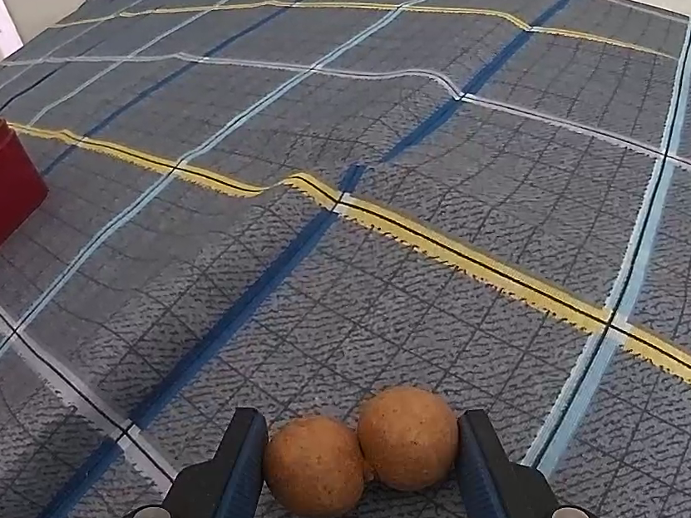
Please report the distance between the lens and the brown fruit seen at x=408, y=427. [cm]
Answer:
11 centimeters
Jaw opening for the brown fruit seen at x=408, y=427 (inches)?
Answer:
1 inch
